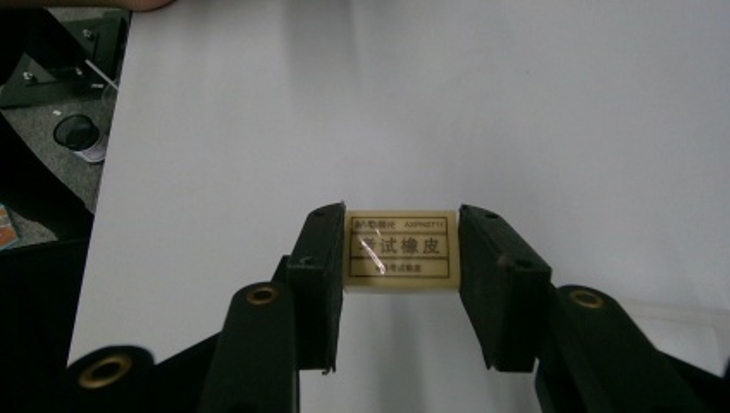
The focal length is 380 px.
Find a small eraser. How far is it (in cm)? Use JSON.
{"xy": [402, 243], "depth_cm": 8.7}
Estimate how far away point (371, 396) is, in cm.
14.4
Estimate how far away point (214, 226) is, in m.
0.174
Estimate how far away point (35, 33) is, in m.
0.984
